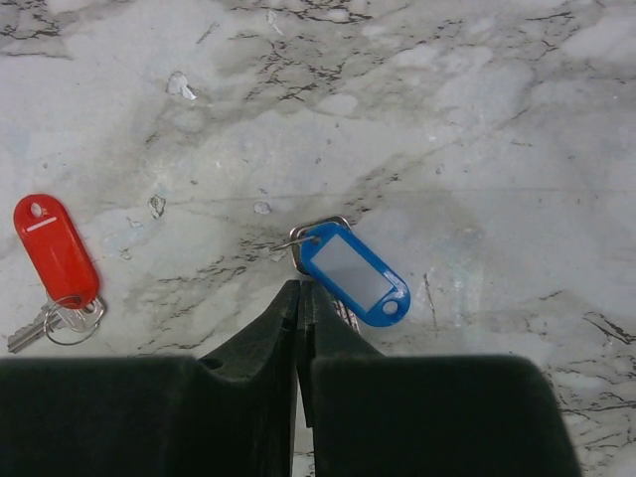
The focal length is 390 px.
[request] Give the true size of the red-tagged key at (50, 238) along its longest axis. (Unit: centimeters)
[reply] about 4.9 centimeters
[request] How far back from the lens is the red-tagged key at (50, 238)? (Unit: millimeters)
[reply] about 156 millimeters
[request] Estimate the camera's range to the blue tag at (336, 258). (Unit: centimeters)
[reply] about 14.7 centimeters
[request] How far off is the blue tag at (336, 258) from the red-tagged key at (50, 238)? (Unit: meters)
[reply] about 0.115 meters
